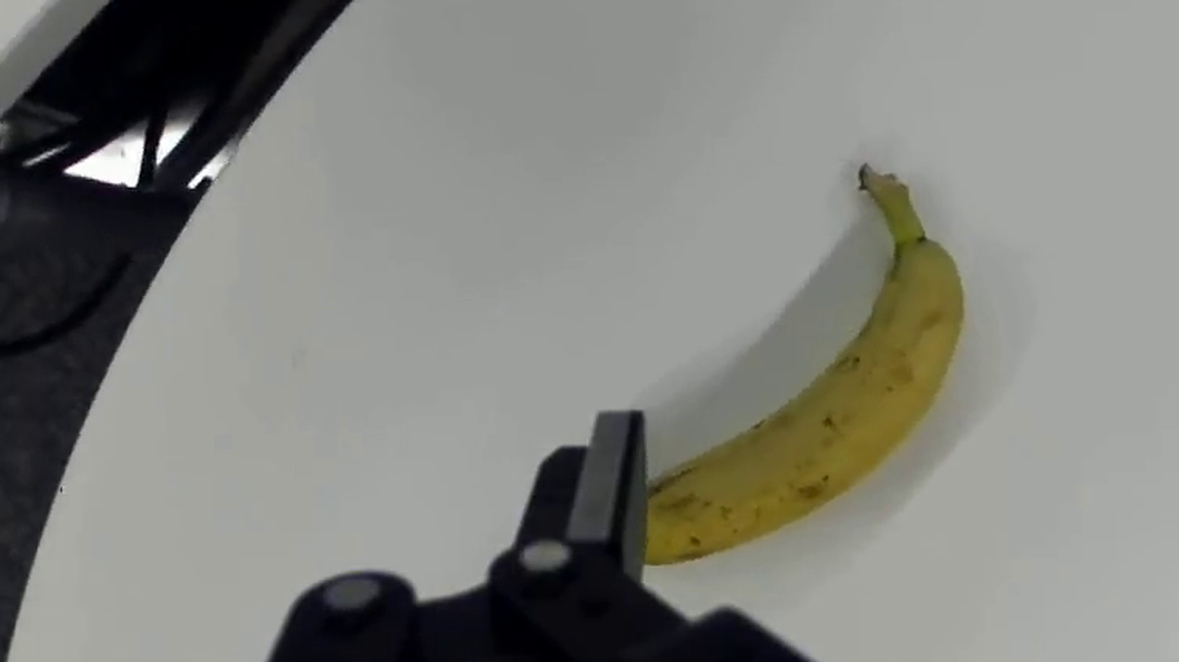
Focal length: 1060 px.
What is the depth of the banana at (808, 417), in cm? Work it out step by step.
True span ≈ 13.8 cm
Edge pixels: (721, 550), (927, 238)
Span in pixels = √((927 − 721)² + (550 − 238)²) = 374 px
Distance = focal length × true span ÷ span in pixels = 1060 × 13.8 ÷ 374 = 39.1 cm
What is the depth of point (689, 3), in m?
0.412
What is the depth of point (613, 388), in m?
0.415
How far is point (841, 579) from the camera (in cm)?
42.0
